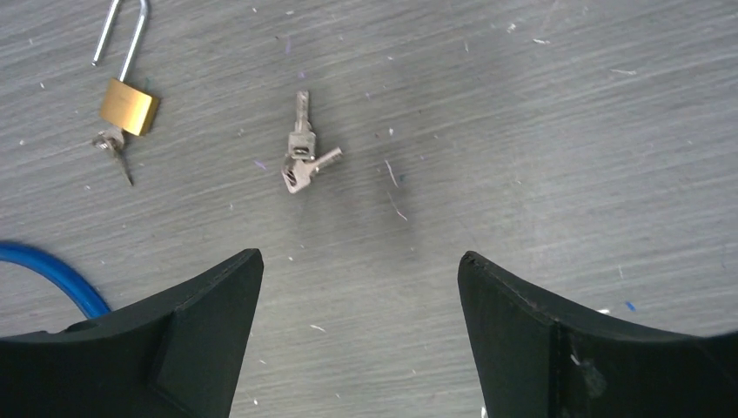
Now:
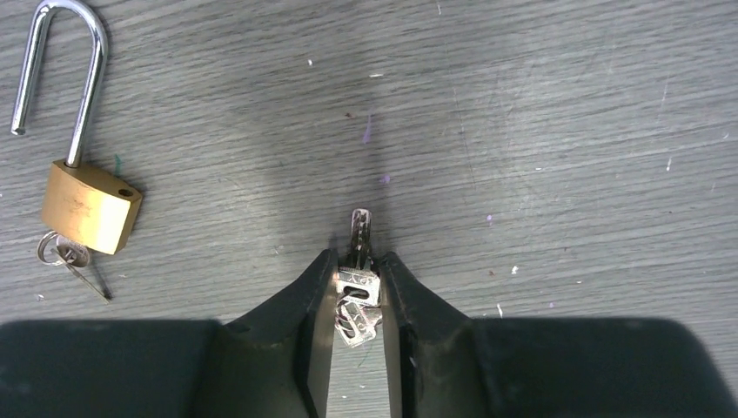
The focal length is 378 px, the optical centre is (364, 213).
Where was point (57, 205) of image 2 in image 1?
[109, 103]
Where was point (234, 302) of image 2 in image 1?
[212, 178]
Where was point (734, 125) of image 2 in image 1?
[495, 19]
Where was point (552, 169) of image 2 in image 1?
[398, 57]
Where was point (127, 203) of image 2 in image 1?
[149, 98]
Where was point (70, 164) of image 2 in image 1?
[121, 80]
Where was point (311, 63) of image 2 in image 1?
[255, 10]
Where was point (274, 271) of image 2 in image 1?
[238, 149]
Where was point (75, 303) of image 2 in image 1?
[109, 191]
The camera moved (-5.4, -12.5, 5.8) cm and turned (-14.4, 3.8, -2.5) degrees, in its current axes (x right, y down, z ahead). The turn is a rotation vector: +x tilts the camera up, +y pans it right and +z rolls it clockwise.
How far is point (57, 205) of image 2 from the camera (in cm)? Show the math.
Match in image 1: (109, 103)
Lens distortion: small
Corrected for the turn = (109, 103) rotated by (14.4, -3.8, 2.5) degrees = (44, -35)
Parallax in y = -35 - 205 = -240 px
Pixels from centre = -35 - 213 = -248 px
Depth = (focal length × move down - pixels from centre × move ahead) / parallax = (378 × (-12.5) - (-248) × 5.8) / (-240) = (-4725 - (-1438.4)) / (-240) = -3286.6 / (-240) = 13.7 cm
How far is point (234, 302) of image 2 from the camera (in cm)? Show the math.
Match in image 1: (212, 178)
Lens distortion: small
Corrected for the turn = (212, 178) rotated by (14.4, -3.8, 2.5) degrees = (176, 67)
Parallax in y = 67 - 302 = -235 px
Pixels from centre = 67 - 213 = -146 px
Depth = (focal length × move down - pixels from centre × move ahead) / parallax = (378 × (-12.5) - (-146) × 5.8) / (-235) = (-4725 - (-846.8)) / (-235) = -3878.2 / (-235) = 16.5 cm
